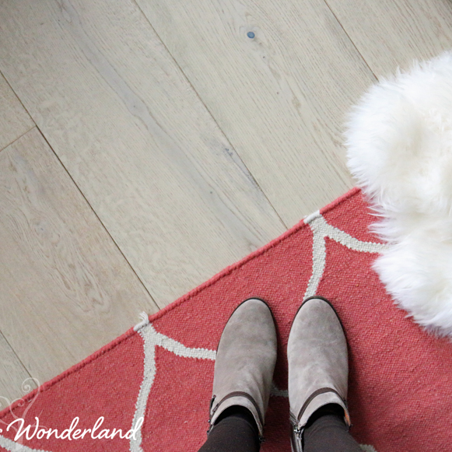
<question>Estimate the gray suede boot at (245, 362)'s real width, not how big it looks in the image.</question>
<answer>8.3cm.</answer>
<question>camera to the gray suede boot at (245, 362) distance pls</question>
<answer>67.0cm.</answer>
